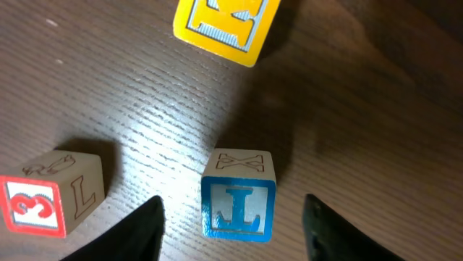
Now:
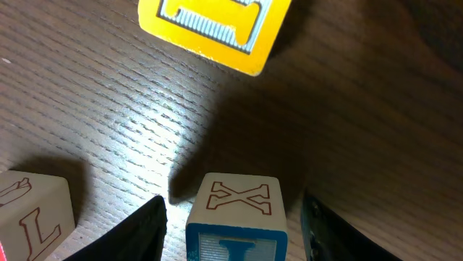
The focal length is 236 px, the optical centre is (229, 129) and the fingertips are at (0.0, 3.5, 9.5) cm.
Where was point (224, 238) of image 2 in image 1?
[229, 188]
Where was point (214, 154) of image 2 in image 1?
[221, 134]
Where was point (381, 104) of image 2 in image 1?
[346, 91]
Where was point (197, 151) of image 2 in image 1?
[207, 131]
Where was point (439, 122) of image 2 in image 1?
[389, 105]
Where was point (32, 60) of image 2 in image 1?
[80, 61]
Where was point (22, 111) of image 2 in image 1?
[68, 101]
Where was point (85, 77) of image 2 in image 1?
[120, 74]
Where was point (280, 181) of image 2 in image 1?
[271, 153]
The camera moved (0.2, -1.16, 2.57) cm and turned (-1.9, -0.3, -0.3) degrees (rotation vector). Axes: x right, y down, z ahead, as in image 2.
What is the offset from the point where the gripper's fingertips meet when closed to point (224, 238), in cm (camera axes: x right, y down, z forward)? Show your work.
Same point in image 1: (229, 188)
Lens distortion: small
Corrected for the turn = (229, 188) rotated by (1.9, 0.3, 0.3) degrees = (230, 180)
Parallax in y = 180 - 238 = -58 px
Pixels from centre = 180 - 129 = 51 px
Depth = (focal length * move down - pixels from centre * move ahead) / parallax = (236 * (-1.16) - 51 * 2.57) / (-58) = (-273.76 - 131.07) / (-58) = -404.83 / (-58) = 7.0 cm
Right of the camera = (x - centre x) * depth / focal length = (224 - 229) * 7.0 / 236 = -0.1 cm
Down from the camera = (y - centre y) * depth / focal length = (238 - 129) * 7.0 / 236 = 3.2 cm
From the fingertips = (right, down, depth) - fingertips = (-0.1, 3.2, 7.0) - (0.0, 3.5, 9.5) = (-0.1, -0.3, -2.5) cm
Between the fingers? maybe
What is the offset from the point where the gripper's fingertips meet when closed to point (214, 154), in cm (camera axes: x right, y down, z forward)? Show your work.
Same point in image 1: (221, 134)
Lens distortion: small
Corrected for the turn = (221, 134) rotated by (1.9, 0.3, 0.3) degrees = (222, 126)
Parallax in y = 126 - 154 = -28 px
Pixels from centre = 126 - 129 = -3 px
Depth = (focal length * move down - pixels from centre * move ahead) / parallax = (236 * (-1.16) - (-3) * 2.57) / (-28) = (-273.76 - (-7.71)) / (-28) = -266.05 / (-28) = 9.5 cm
Right of the camera = (x - centre x) * depth / focal length = (214 - 229) * 9.5 / 236 = -0.6 cm
Down from the camera = (y - centre y) * depth / focal length = (154 - 129) * 9.5 / 236 = 1.0 cm
From the fingertips = (right, down, depth) - fingertips = (-0.6, 1.0, 9.5) - (0.0, 3.5, 9.5) = (-0.6, -2.5, 0.0) cm
Between the fingers? no
